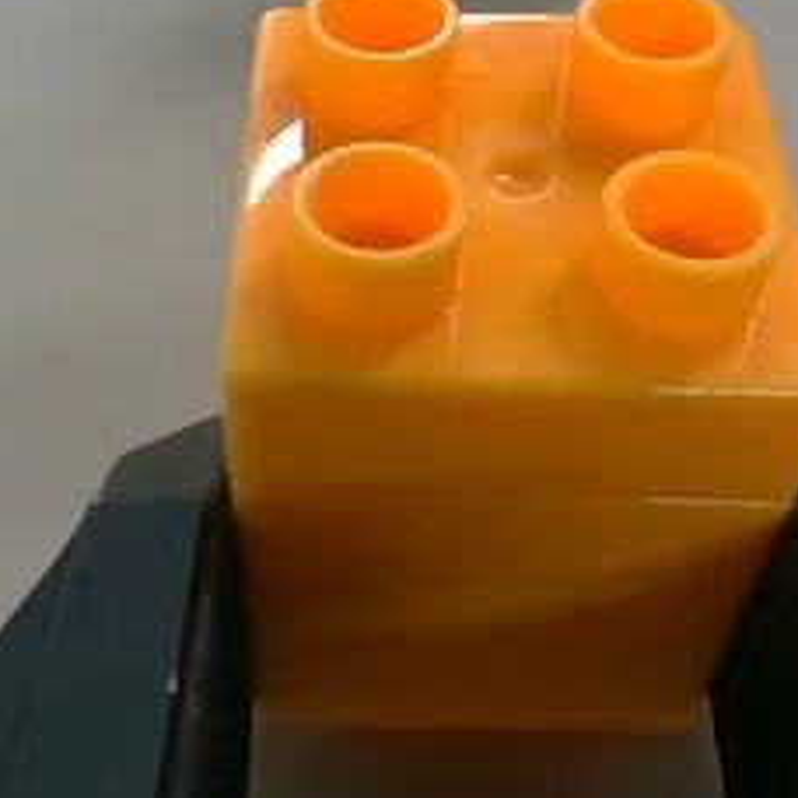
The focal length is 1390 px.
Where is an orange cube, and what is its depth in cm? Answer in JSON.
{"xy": [530, 355], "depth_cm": 7.2}
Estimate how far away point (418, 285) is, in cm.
7.0
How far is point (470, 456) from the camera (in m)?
0.074
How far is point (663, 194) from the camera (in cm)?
7.7
